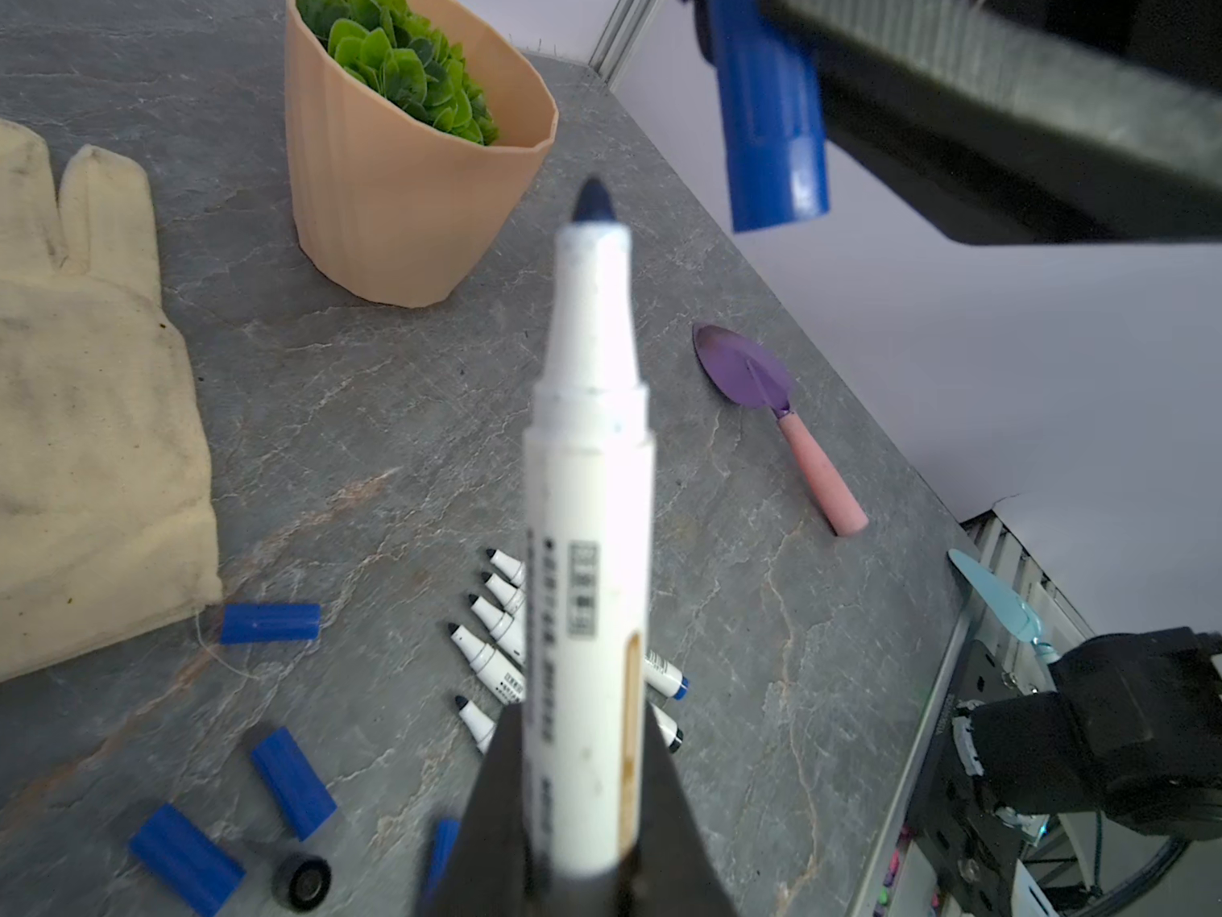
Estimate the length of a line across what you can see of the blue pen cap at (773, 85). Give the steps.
Actual size ≈ 1.3 cm
Edges: (719, 92), (817, 81)
Apparent size = √((817 − 719)² + (92 − 81)²) = 99 px
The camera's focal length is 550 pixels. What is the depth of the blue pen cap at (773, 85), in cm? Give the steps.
Depth = focal length × actual size ÷ apparent size = 550 × 1.3 ÷ 99 = 7.2 cm
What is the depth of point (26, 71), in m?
0.298
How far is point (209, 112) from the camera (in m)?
0.346
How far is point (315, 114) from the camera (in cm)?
24.5
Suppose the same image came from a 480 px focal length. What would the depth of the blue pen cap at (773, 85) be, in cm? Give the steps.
Depth = focal length × actual size ÷ apparent size = 480 × 1.3 ÷ 99 = 6.3 cm
